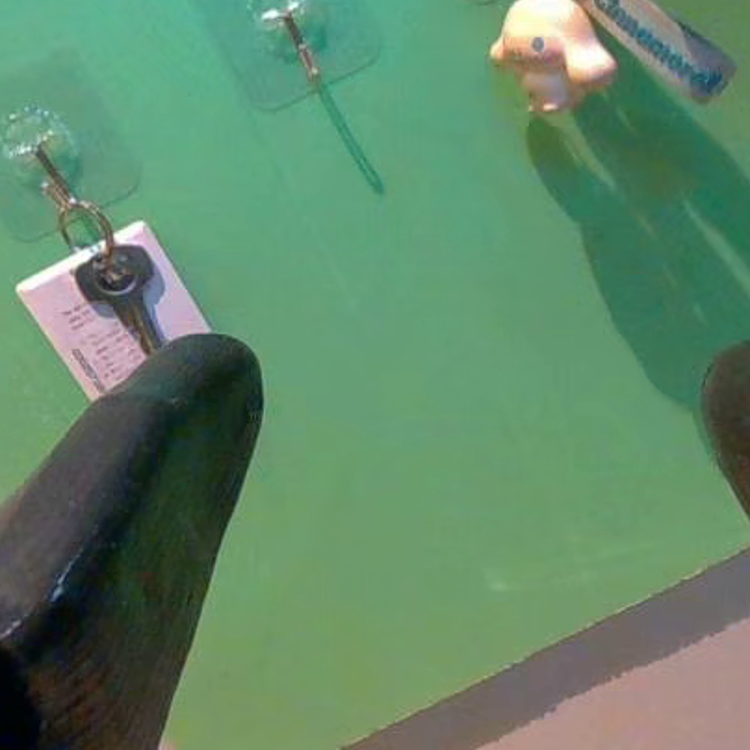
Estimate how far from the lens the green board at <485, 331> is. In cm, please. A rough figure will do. 34 centimeters
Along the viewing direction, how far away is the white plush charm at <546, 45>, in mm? 259 millimeters
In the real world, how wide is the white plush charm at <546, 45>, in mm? 31 millimeters
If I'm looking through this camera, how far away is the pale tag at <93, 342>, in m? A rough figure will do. 0.29 meters
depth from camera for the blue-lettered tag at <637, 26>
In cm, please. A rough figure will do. 27 centimeters
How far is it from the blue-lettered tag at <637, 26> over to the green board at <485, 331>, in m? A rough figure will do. 0.14 meters
